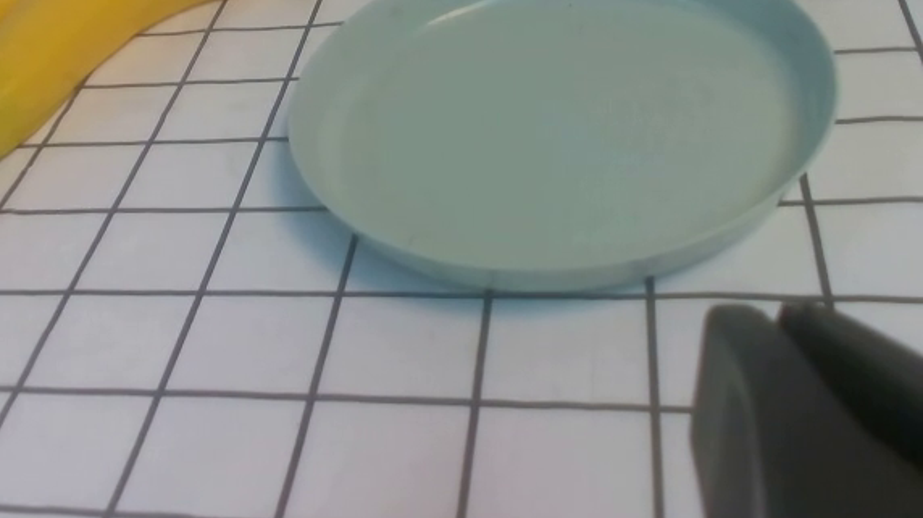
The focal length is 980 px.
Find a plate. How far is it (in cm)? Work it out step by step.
Location: (555, 116)
Edge pixels: (291, 117), (833, 117)
Apparent span = 833 - 291 = 542 px
Physical span ≈ 19.0 cm
Distance = focal length * physical span / apparent span = 980 * 19.0 / 542 = 34.4 cm
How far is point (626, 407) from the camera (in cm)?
26.9
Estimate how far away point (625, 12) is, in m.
0.401
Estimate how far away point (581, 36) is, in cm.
39.7
